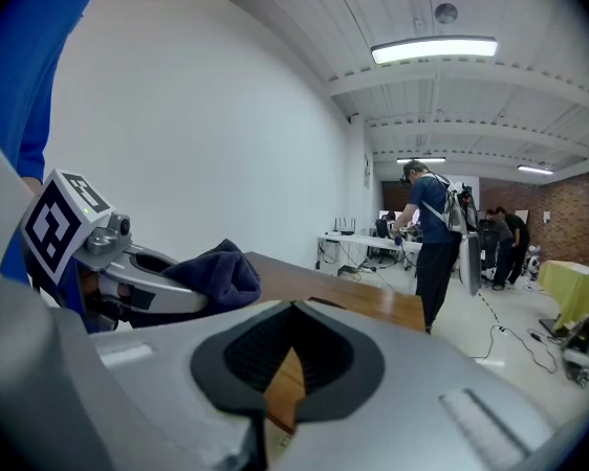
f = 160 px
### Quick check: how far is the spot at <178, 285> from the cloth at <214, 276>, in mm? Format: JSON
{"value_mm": 39}

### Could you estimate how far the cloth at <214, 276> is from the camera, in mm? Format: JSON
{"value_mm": 148}

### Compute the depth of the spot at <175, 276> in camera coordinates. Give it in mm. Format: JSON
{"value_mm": 143}

